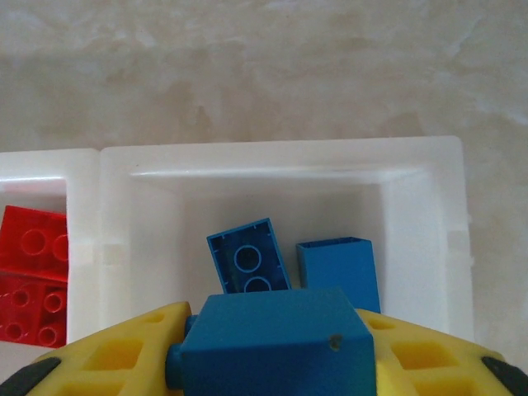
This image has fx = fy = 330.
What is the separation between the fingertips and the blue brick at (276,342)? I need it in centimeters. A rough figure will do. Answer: 3
